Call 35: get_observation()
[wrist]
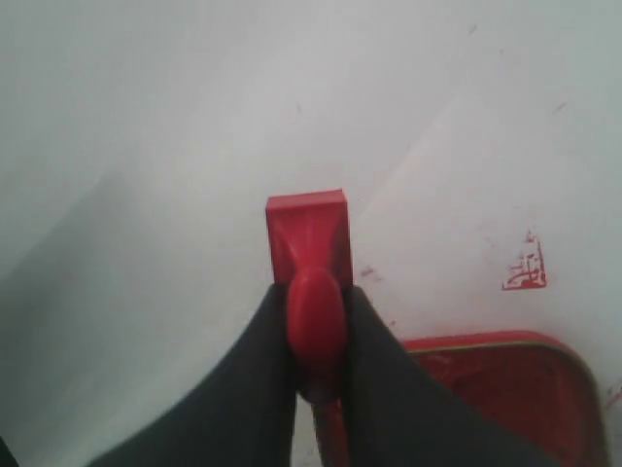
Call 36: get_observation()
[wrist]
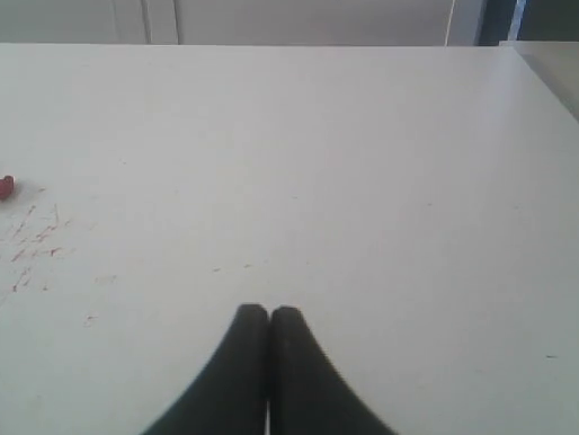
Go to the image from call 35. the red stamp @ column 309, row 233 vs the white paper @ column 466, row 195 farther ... The white paper
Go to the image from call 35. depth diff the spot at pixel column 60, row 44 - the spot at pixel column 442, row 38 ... 0.079 metres
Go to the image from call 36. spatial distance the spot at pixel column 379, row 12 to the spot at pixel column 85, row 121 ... 0.494 metres
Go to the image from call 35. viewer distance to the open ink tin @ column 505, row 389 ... 0.222 metres
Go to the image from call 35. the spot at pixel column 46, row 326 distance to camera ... 0.325 metres
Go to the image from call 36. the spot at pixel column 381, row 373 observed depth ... 0.306 metres
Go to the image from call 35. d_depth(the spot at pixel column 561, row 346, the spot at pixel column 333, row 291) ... 0.125 metres
